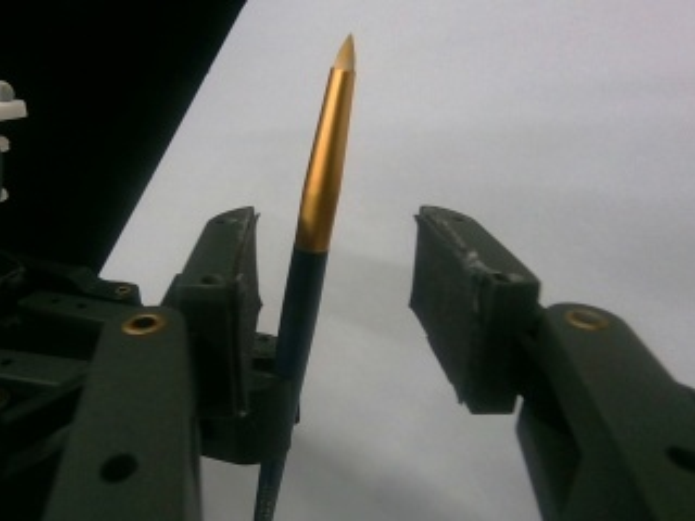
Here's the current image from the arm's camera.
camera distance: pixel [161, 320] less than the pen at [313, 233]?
yes
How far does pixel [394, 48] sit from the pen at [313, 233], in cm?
about 23.2 cm
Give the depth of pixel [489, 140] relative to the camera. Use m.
about 0.215 m
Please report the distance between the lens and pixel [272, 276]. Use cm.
about 26.6 cm
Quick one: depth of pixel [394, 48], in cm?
about 28.8 cm
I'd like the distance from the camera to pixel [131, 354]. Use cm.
about 6.4 cm
